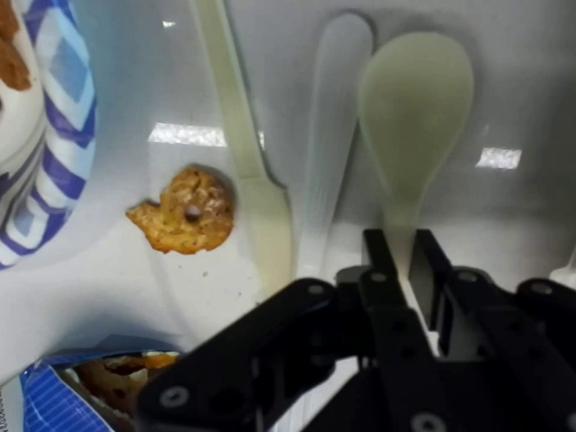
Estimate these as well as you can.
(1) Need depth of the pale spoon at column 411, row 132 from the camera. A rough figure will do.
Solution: 6in
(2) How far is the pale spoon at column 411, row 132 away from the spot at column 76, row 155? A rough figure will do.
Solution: 4in
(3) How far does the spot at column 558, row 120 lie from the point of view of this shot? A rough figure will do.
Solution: 6in
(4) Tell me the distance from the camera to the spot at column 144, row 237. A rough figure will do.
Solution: 7in
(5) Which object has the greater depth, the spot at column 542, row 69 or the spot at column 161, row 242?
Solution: the spot at column 161, row 242
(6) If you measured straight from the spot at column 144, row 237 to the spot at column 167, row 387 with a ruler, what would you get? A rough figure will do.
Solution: 4in
